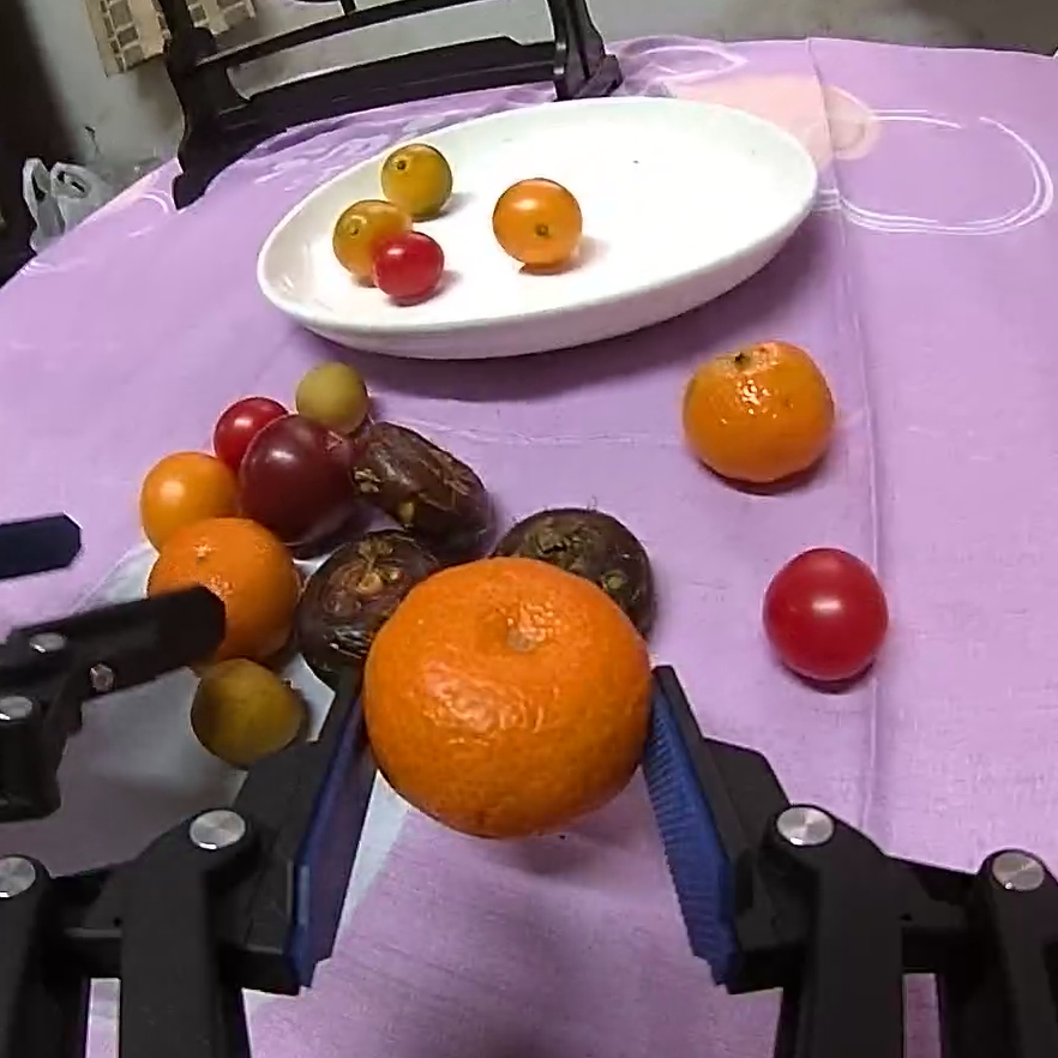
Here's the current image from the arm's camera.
For the small red tomato @ column 827, row 614 versus the small orange @ column 508, row 679, the deeper object is the small red tomato.
Looking at the white plate @ column 687, row 191 and the red cherry tomato @ column 227, row 440, the one further back is the white plate.
